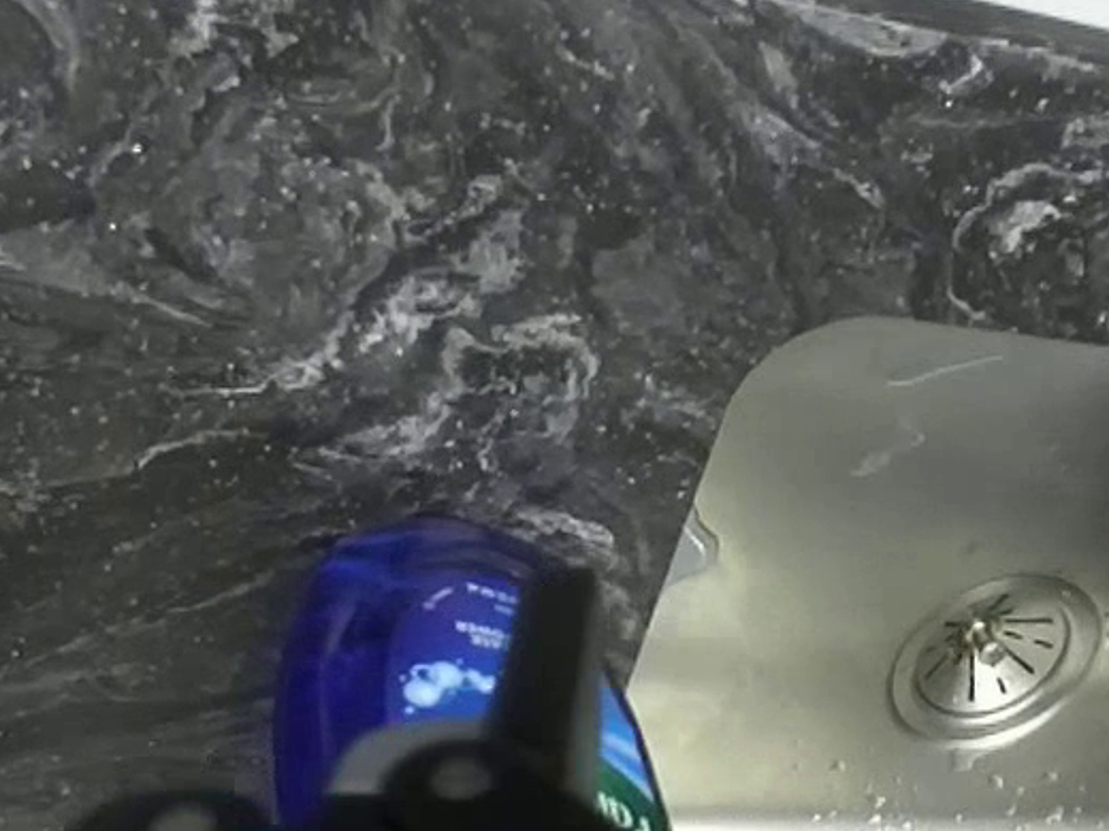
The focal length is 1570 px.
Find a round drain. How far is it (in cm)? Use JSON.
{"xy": [997, 653], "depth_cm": 80.5}
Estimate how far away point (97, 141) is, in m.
0.373
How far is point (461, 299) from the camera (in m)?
0.426
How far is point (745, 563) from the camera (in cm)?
70.8
